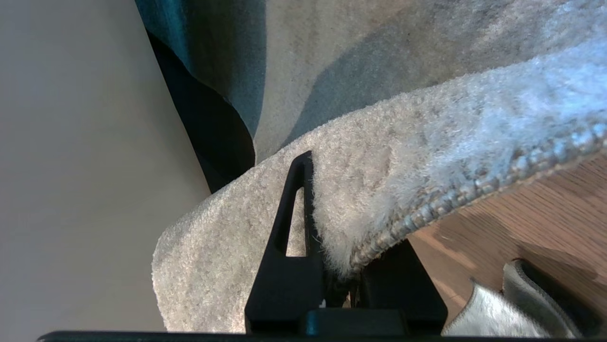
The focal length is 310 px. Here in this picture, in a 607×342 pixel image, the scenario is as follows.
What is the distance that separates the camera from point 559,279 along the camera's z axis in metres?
0.27
